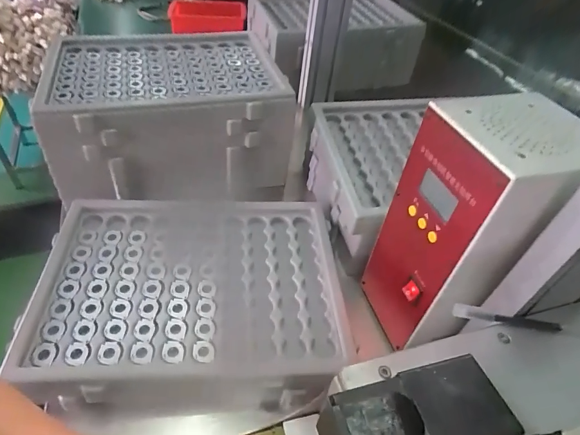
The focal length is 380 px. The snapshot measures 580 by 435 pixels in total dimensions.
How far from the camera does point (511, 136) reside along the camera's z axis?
348 millimetres

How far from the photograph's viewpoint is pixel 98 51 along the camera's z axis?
0.702 meters

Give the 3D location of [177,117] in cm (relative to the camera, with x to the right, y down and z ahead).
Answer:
(-16.9, -15.1, 56.6)

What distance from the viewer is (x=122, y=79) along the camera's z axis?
0.623m

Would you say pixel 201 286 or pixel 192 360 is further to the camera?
pixel 201 286

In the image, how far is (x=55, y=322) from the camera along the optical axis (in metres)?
0.444

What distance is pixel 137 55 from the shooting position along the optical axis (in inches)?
27.89

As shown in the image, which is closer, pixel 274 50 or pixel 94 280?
pixel 94 280

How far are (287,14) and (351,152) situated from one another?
0.644 metres

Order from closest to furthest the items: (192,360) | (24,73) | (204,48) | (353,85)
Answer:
(192,360) < (204,48) < (353,85) < (24,73)

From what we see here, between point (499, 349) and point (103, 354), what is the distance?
41.2 centimetres

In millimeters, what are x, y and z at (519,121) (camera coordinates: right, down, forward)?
(211, -89, 371)

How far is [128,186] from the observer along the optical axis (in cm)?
63.2

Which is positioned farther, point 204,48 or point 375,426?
point 204,48

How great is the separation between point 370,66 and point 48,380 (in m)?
1.030

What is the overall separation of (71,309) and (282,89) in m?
0.478

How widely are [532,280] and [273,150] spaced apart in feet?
1.418

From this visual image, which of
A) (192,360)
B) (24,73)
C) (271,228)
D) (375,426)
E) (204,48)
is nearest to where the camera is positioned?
(375,426)

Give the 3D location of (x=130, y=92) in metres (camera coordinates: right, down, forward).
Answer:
(-0.256, -0.201, 0.598)

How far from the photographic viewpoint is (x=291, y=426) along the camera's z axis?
385 millimetres

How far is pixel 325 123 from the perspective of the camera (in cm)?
68.0

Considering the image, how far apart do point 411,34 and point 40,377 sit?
3.568ft

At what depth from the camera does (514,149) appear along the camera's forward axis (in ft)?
1.086
